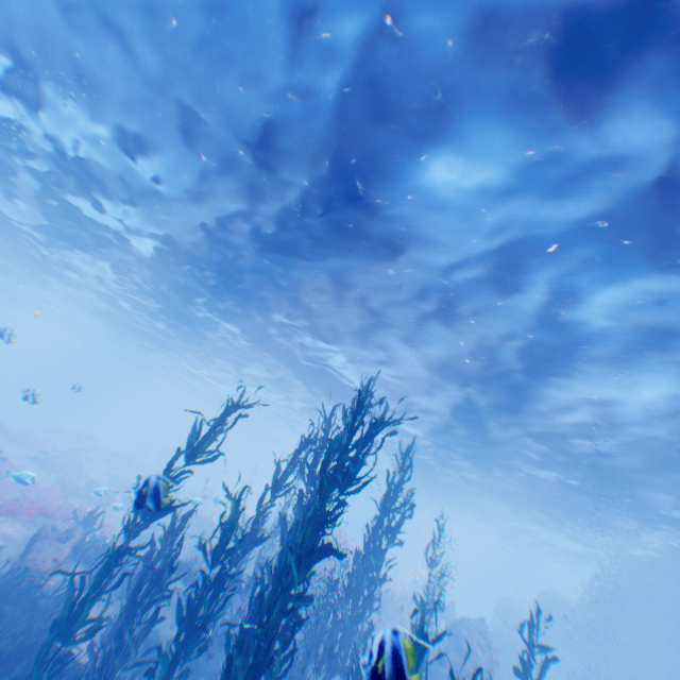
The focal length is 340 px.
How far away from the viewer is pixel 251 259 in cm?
1356

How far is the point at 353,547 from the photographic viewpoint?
2252 cm

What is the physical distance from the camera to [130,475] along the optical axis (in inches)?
1441

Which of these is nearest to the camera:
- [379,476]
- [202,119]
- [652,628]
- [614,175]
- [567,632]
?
[614,175]

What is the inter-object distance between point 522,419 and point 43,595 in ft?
57.0

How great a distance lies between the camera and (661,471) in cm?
1396

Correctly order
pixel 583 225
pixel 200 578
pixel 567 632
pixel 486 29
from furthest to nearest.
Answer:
pixel 567 632 → pixel 200 578 → pixel 583 225 → pixel 486 29

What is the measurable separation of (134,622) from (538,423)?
50.2 feet

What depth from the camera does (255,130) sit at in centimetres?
844

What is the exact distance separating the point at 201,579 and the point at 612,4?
2451 centimetres

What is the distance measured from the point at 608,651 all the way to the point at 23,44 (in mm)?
43173

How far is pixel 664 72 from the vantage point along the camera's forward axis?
4.82m

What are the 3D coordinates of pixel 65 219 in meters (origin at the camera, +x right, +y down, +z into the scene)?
(-14.48, -6.36, 17.92)

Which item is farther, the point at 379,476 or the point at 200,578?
the point at 379,476

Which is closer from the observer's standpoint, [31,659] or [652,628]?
[31,659]

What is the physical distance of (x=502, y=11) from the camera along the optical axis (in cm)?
498

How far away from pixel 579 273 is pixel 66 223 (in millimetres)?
23353

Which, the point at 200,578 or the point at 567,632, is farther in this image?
the point at 567,632

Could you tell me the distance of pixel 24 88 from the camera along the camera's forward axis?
422 inches

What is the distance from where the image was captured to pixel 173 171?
435 inches

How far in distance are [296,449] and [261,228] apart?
741 cm

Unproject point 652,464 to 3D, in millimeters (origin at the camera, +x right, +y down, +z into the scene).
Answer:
(12719, 5075, 13820)

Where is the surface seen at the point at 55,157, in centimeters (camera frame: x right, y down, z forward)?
(-1113, -713, 1331)
